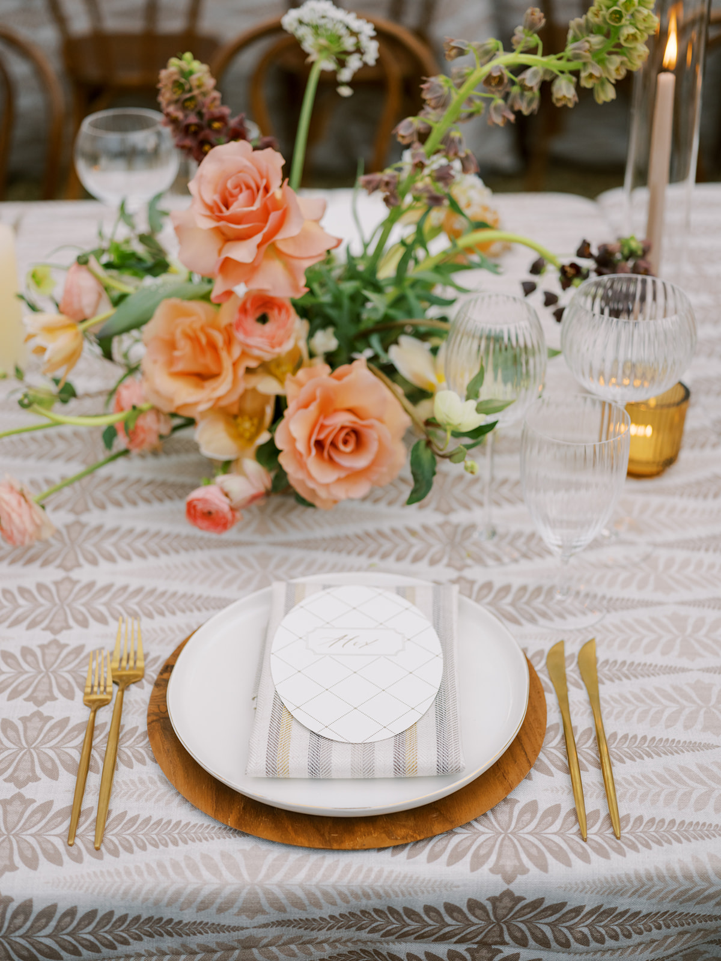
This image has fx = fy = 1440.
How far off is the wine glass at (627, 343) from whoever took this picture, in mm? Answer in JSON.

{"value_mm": 1237}

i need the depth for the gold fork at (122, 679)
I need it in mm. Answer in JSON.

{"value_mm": 1135}

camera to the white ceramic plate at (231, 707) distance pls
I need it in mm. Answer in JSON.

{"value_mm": 1097}

